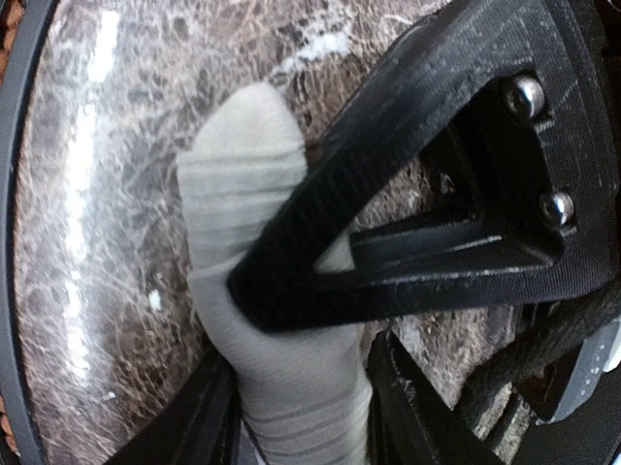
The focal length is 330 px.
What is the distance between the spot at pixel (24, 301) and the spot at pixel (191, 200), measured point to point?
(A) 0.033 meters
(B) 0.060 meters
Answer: (B)
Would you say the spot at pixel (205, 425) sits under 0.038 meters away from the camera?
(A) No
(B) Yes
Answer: (A)
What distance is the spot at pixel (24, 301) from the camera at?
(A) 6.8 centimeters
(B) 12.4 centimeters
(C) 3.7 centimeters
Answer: (A)
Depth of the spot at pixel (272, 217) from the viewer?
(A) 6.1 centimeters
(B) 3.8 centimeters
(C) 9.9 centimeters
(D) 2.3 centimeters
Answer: (A)
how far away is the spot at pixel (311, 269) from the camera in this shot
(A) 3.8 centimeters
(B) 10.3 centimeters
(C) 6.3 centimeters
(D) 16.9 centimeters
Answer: (C)
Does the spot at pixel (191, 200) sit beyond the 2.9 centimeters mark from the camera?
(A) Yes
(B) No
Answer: (A)
